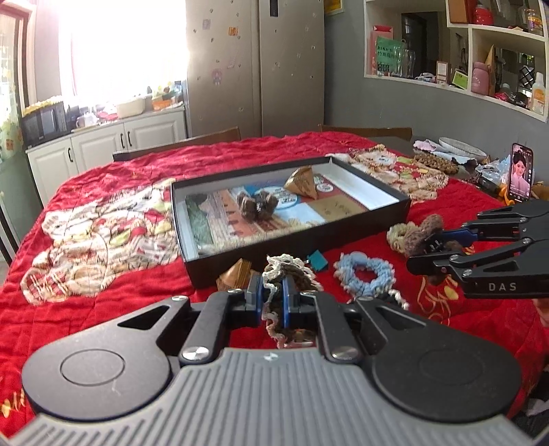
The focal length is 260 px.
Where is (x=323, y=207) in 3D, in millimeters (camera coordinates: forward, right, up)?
(392, 80, 16)

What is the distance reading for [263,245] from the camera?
26.2cm

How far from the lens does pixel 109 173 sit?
0.560 metres

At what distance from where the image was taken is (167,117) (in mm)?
1639

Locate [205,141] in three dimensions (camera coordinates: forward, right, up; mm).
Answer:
(864, -236, 273)

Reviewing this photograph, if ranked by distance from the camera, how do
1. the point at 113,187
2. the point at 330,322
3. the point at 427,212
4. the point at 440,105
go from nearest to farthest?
the point at 330,322
the point at 427,212
the point at 113,187
the point at 440,105

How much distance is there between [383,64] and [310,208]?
1277mm

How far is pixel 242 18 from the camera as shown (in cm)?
117.7

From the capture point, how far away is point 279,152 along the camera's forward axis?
0.652m

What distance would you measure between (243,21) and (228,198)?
1383mm

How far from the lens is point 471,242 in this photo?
0.604 feet

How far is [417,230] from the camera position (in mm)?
199

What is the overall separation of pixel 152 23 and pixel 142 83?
57.6cm

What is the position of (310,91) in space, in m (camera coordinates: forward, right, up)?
(1.577, 0.262, 0.858)

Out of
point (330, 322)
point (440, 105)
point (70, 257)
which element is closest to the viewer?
point (330, 322)

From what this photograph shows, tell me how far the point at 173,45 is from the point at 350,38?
146.7cm

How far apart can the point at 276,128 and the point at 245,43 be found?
59.9 cm

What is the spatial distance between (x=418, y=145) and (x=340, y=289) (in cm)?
79.9

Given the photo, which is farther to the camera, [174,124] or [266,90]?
[174,124]

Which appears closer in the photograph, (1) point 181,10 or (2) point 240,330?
(2) point 240,330

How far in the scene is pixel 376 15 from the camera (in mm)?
1092

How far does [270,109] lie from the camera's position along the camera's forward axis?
153.6cm

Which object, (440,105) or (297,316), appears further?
(440,105)
